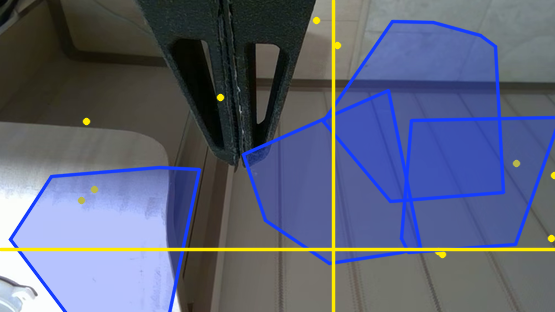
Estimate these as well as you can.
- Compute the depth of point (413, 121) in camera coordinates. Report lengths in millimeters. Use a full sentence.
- From the lens, point (413, 121) is about 850 mm away.
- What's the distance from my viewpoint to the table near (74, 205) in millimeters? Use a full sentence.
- The depth of the table near (74, 205) is 223 mm.
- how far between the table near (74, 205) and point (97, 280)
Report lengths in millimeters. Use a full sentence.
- In the real scene, the table near (74, 205) and point (97, 280) are separated by 75 mm, point to point.
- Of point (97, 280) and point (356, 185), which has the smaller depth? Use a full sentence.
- Comparing point (97, 280) and point (356, 185), the smaller distance from the camera belongs to point (97, 280).
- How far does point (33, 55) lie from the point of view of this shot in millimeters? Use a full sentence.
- As far as I can tell, point (33, 55) is 779 mm from the camera.
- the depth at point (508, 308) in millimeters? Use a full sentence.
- As far as I can tell, point (508, 308) is 557 mm from the camera.
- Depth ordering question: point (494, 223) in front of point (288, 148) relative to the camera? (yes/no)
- Yes
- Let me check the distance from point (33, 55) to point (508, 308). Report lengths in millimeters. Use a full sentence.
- The direct distance between point (33, 55) and point (508, 308) works out to 1018 mm.
